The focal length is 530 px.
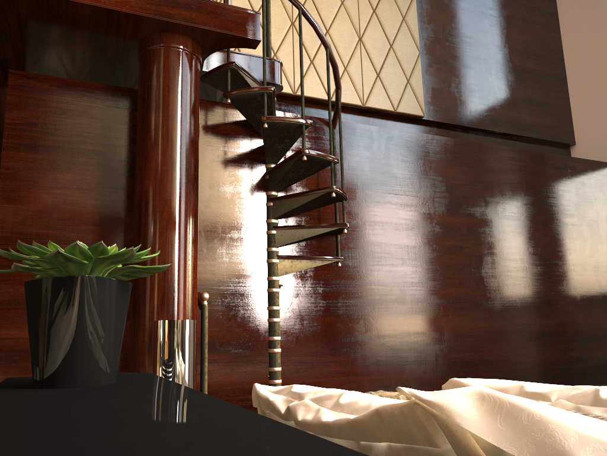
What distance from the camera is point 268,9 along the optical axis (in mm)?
3343

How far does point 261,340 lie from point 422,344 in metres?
1.09

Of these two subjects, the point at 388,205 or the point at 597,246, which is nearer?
the point at 388,205

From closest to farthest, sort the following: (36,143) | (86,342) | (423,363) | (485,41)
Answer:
(86,342)
(36,143)
(423,363)
(485,41)

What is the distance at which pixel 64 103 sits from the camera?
2724 millimetres

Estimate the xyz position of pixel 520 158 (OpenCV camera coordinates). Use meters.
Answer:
(1.66, -0.53, 4.03)

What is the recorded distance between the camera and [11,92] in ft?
8.62

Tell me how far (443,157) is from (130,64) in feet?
7.05

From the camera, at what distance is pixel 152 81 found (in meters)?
2.58

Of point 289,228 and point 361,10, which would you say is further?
point 361,10

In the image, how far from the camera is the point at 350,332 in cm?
315

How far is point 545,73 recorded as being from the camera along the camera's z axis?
5251mm

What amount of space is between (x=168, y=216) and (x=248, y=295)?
0.73 meters

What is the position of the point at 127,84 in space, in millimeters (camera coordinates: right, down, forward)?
(-1054, -855, 3141)

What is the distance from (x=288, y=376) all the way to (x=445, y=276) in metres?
1.29

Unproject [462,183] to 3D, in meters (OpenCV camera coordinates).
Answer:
(1.13, -0.32, 3.74)

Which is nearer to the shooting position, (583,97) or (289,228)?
(289,228)

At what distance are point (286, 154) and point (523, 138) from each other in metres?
2.87

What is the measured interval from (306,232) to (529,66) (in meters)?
3.47

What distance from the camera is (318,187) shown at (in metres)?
3.25

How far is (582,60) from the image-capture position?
5216mm

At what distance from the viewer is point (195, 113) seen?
2.65m

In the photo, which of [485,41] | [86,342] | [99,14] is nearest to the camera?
[86,342]
